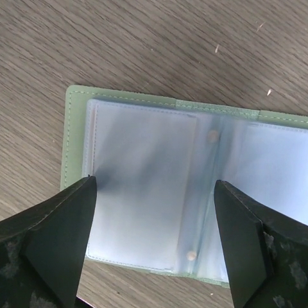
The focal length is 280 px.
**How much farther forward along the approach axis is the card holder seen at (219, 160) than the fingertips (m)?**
about 0.010 m

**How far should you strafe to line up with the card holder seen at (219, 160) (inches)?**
right: 1.4 in

